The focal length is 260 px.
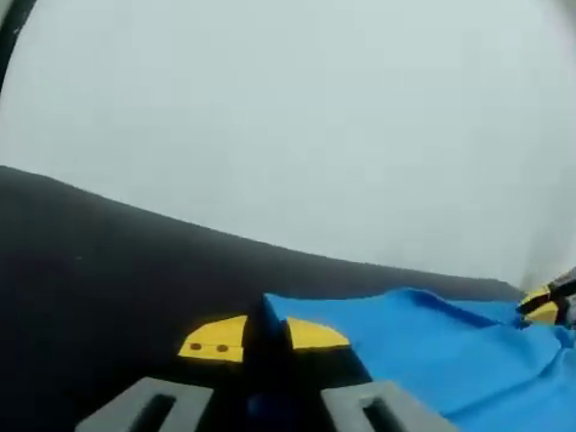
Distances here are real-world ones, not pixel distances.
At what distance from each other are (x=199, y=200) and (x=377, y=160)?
0.26 metres

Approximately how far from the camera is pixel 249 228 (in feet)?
1.16

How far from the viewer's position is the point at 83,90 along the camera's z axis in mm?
255

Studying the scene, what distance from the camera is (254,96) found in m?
0.31

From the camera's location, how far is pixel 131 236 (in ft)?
0.75

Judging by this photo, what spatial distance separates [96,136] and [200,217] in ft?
0.66

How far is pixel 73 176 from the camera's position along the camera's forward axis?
286 millimetres

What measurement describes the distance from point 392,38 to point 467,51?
0.643ft

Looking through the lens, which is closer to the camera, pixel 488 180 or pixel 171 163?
pixel 171 163

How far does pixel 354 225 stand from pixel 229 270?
213mm

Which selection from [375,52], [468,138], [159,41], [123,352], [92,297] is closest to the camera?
[123,352]

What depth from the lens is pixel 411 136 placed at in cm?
35.7

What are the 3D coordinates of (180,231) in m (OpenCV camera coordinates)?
(-0.128, 0.019, 0.287)

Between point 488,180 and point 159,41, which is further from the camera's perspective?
point 488,180

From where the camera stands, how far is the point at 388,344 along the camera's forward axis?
5.68 inches

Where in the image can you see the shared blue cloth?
(462, 356)

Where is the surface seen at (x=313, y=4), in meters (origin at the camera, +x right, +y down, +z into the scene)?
(0.043, -0.309, 0.281)

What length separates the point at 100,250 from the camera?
17.7 centimetres
